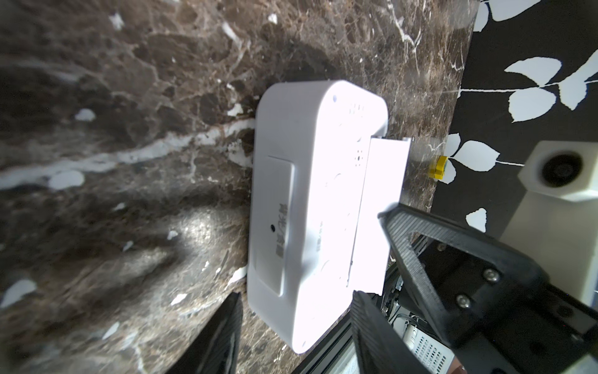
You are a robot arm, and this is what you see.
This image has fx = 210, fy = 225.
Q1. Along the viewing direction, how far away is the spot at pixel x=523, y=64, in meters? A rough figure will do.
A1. 0.51 m

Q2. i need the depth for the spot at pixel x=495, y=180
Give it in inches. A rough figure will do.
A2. 22 in

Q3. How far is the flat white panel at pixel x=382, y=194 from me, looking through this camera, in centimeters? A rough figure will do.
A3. 13 cm

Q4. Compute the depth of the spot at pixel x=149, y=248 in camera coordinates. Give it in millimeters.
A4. 92 mm

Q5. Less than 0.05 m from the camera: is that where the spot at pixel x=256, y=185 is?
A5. no

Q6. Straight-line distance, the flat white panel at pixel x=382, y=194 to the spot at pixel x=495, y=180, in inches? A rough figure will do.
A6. 26 in

